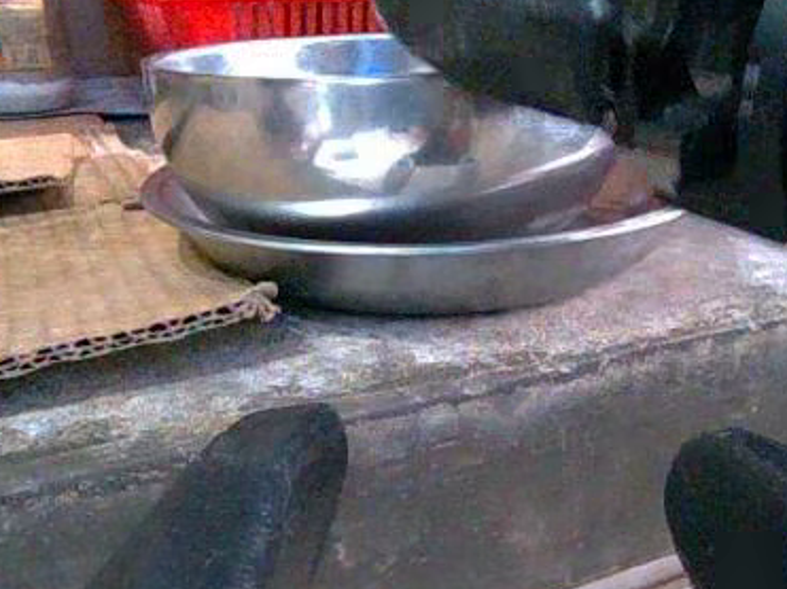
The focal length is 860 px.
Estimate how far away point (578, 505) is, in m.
0.233
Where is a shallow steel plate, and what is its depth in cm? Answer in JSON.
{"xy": [404, 263], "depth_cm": 20.7}
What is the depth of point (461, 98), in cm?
19.8
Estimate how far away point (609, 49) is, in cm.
13.9
